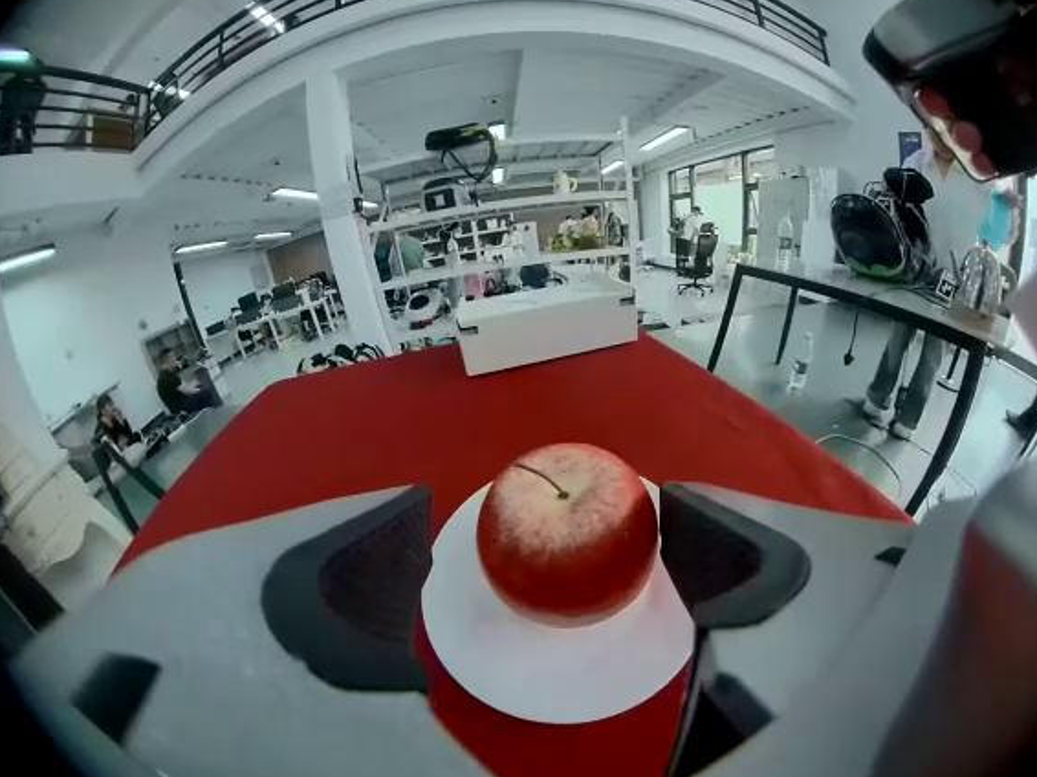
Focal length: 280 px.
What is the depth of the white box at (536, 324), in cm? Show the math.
Real size: about 24.4 cm
Endpoints: (459, 340), (635, 304)
Size in pixels = sqrt((635 - 459)^2 + (340 - 304)^2) = 180 px
Depth = focal length * real size / size in pixels = 280 * 24.4 / 180 = 38.0 cm
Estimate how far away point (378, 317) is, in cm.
187.3
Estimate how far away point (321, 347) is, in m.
3.933
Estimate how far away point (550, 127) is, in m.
3.493
